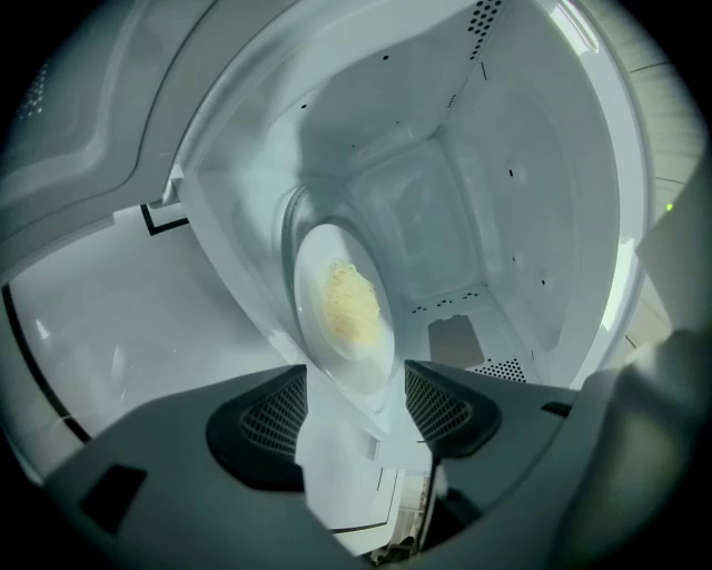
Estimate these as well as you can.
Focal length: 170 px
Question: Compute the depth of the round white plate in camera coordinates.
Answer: about 5.1 in

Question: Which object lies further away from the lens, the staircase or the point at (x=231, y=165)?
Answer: staircase not visible

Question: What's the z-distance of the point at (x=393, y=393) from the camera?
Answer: about 6.9 in

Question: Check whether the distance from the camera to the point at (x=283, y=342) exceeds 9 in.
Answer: no

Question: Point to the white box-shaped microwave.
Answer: (x=502, y=200)

